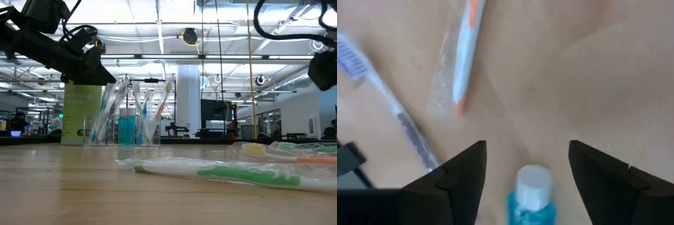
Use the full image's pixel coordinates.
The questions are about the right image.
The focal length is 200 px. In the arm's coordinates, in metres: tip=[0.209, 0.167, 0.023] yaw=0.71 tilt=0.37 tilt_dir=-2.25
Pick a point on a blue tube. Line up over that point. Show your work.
Blue tube: pixel (530, 193)
Where the gripper would land: (540, 122)
Error right in the picture ~ 0.001 m
Error up in the picture ~ -0.047 m
Picture right, in the arm's axes = (cos(yaw), sin(yaw)) = (cos(0.71), sin(0.71)) = (0.758, 0.652)
Picture up, in the arm's axes = (-sin(yaw), cos(yaw)) = (-0.652, 0.758)
Move = error right * picture right + error up * picture up = 0.001 * (0.758, 0.652) + (-0.047) * (-0.652, 0.758) = (0.031, -0.035) m
New position = tip + move = (0.209, 0.167) + (0.031, -0.035) = (0.240, 0.132) m
Distance to move = sqrt(0.031**2 + (-0.035)**2) = 0.047 m
Lined up before moving (within 0.02 m)? 0.047 >= 0.02, so no
